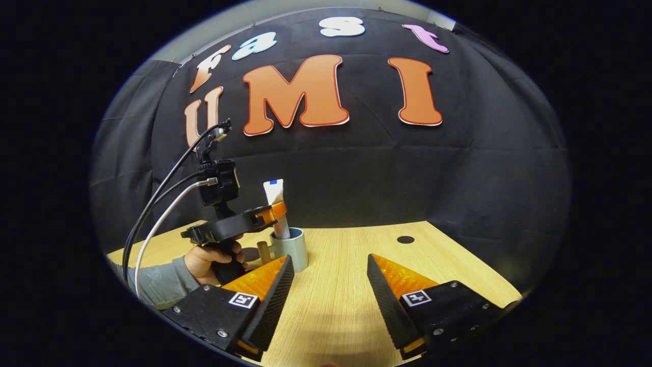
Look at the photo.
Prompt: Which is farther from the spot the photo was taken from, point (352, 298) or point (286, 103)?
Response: point (286, 103)

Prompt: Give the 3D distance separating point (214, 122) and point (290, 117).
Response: 32.4 cm

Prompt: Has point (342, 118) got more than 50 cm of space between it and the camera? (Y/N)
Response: N

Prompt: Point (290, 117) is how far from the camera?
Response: 43.4 cm

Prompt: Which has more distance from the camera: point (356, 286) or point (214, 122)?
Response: point (214, 122)

